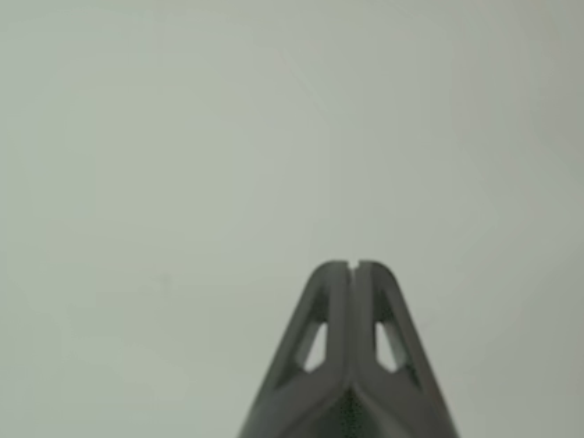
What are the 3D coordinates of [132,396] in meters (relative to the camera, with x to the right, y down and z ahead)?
(-0.162, 0.181, 0.703)

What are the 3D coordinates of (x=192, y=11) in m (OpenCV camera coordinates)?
(-0.076, -0.158, 0.530)

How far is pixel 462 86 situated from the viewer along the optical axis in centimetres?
54.4

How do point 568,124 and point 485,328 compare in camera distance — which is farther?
point 485,328

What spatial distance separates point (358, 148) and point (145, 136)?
17.6cm

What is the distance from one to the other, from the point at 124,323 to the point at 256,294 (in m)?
0.131

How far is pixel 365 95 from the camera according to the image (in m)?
0.551

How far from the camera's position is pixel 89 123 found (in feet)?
1.880

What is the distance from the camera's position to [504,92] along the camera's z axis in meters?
0.544

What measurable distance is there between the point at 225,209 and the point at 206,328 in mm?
131

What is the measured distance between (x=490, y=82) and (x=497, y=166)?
74mm

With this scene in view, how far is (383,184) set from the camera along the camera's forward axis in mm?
586

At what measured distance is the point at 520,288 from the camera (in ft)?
2.055

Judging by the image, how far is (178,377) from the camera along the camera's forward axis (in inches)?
27.12

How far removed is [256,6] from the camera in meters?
0.525

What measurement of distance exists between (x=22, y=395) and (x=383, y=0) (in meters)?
0.519

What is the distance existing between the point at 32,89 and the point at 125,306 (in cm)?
21.2

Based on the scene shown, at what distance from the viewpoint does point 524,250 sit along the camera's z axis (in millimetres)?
609

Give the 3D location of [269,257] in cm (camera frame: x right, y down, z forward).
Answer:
(-2.2, 3.5, 62.2)
